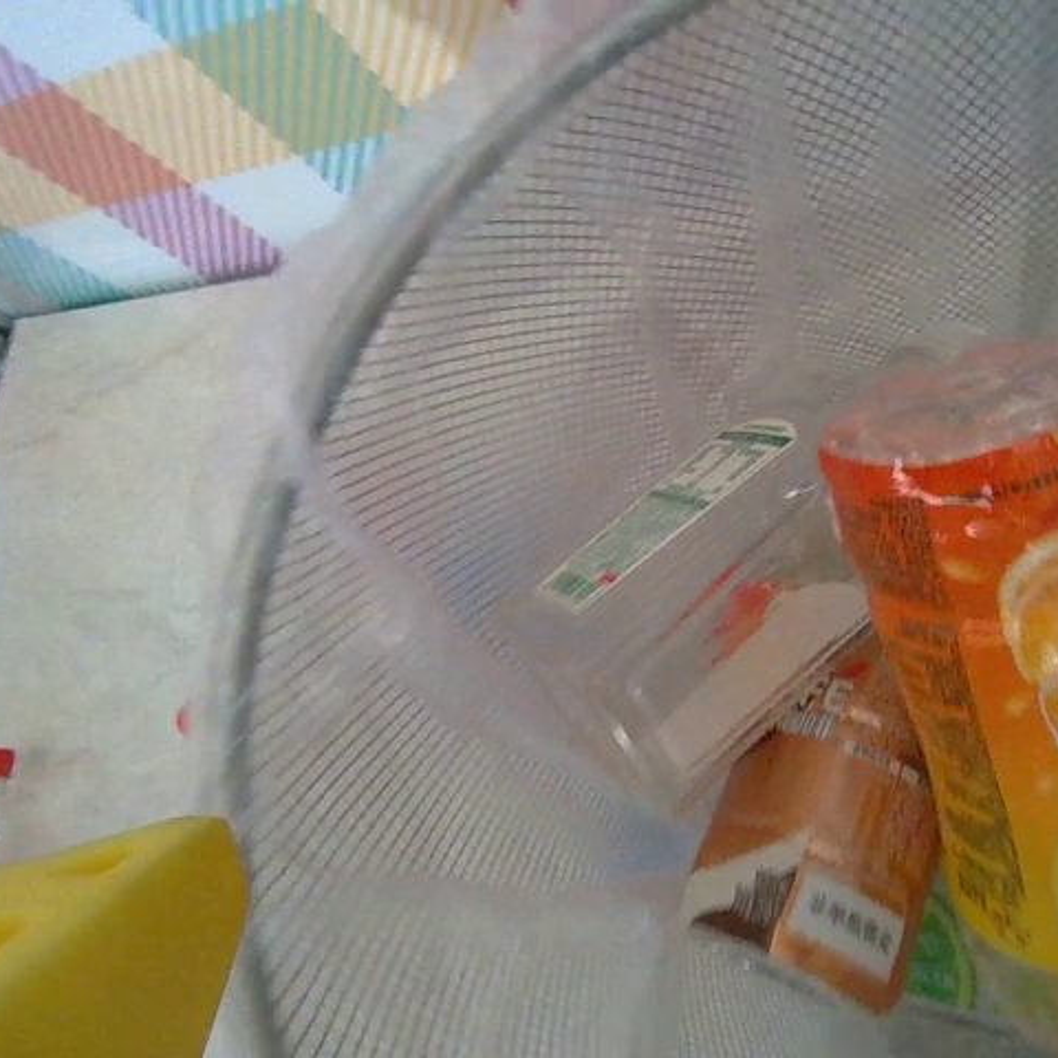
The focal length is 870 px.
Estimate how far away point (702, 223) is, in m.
0.194
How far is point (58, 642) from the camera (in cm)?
59.9
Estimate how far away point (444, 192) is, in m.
0.159
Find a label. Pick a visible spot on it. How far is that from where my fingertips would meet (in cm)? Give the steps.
Where the fingertips would meet: at (645, 858), depth ≈ 9.3 cm
Label: at (752, 446), depth ≈ 22.2 cm
Ahead = object depth − fingertip depth = 22.2 − 9.3 = 12.9 cm
Right of the fingertips ≈ 3.0 cm
Down from the fingertips ≈ -5.7 cm
Total distance = √(ahead² + right² + down²) = √(12.9² + 3.0² + (-5.7)²) = 14.4 cm
